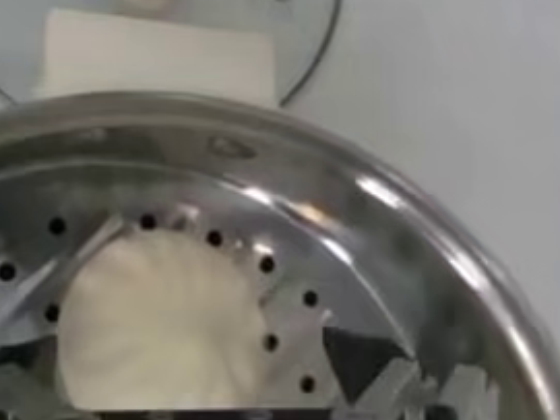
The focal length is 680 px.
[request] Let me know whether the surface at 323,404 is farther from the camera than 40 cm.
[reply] nope
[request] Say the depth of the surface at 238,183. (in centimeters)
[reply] I'd estimate 25.1 cm.
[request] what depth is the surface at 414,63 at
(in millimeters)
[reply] Approximately 497 mm.
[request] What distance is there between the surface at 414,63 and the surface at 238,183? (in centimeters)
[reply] Best guess: 28.5 cm.
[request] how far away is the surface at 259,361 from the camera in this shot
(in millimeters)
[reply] About 276 mm from the camera.
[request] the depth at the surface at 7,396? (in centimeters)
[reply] Depth: 15.6 cm.
